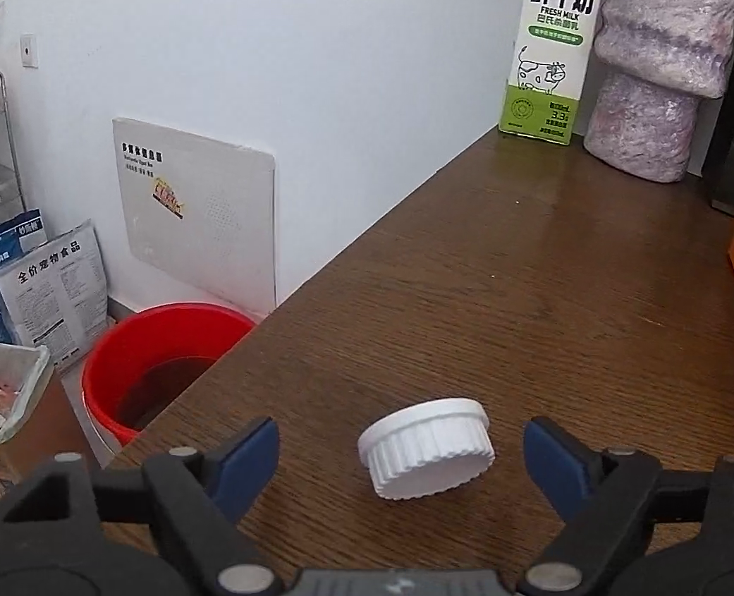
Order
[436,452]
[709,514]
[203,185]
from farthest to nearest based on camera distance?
[203,185]
[436,452]
[709,514]

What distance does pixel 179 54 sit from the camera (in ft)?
2.547

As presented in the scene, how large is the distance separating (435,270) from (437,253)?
17mm

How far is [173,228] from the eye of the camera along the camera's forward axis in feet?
3.241

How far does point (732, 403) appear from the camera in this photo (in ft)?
0.664

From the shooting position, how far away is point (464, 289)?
0.263 meters

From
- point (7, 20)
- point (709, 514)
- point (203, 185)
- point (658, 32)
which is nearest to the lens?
point (709, 514)

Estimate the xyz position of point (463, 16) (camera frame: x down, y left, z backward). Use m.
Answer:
(-0.327, -0.108, -0.543)

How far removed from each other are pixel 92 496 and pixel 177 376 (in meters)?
0.922

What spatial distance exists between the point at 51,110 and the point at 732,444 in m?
1.349

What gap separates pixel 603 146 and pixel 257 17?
51.6 cm

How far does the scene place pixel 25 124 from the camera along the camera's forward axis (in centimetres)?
112.8

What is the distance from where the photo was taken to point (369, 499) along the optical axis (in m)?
0.163

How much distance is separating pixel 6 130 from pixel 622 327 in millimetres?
1550

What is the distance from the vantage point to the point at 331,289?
10.03 inches

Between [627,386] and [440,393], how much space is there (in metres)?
0.087

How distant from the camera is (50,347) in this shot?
1.102m

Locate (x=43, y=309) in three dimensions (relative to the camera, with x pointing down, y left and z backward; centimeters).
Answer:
(2.7, 76.3, -107.1)

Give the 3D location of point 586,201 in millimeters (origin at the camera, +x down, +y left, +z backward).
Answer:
(-74, -167, -372)

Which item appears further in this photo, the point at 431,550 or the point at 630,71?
the point at 630,71

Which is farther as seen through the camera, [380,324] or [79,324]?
[79,324]

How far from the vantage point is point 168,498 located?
7.9 centimetres

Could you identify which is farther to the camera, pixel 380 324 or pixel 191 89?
pixel 191 89
